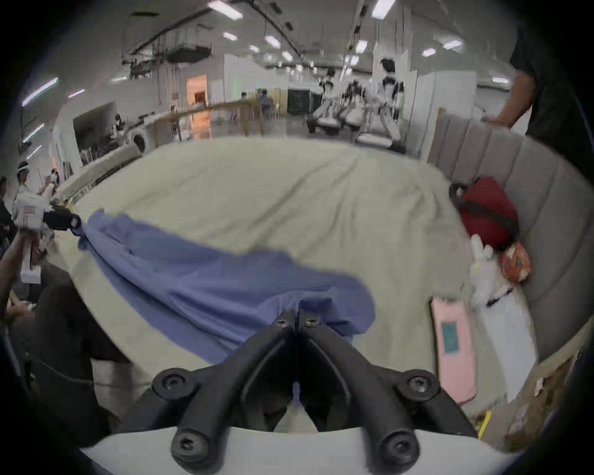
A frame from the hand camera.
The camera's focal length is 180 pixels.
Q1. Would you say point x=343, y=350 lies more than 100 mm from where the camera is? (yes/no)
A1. no

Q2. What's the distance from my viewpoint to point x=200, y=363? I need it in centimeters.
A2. 13.1 cm

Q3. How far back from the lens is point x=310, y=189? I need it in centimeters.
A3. 42.7 cm

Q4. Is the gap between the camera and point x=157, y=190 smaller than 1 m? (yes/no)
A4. yes

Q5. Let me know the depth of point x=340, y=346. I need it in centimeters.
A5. 7.2 cm

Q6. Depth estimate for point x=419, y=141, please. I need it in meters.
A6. 2.363 m

